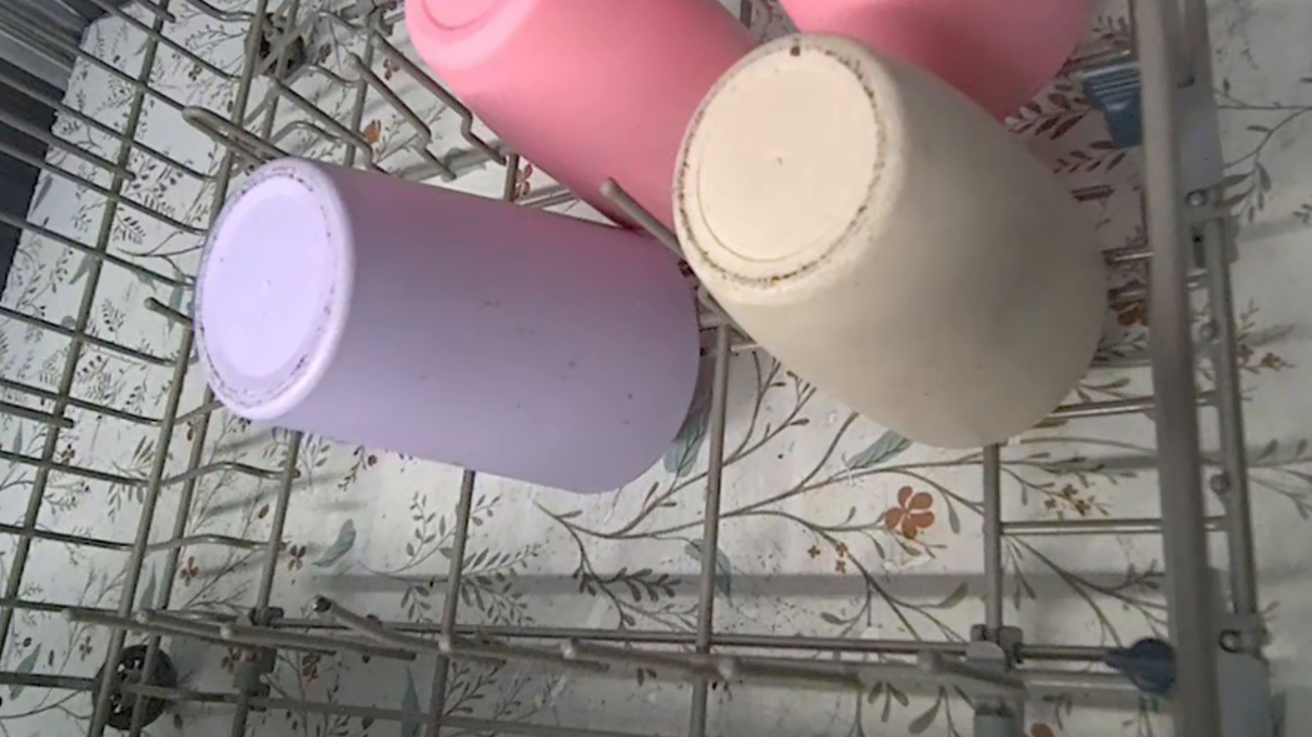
If a vertical line is drawn on the image halfway between the beige cup seen at [886, 242] and the lilac cup seen at [431, 322], is the beige cup seen at [886, 242] to its right or left?
Right.
After turning the image 90 degrees counterclockwise, is the lilac cup seen at [431, 322] above or below the beige cup seen at [886, 242]?
Below.
To slide the dish rack seen at [164, 699] away from the centre of the photo, which side of it should I push, left or right?
Right.
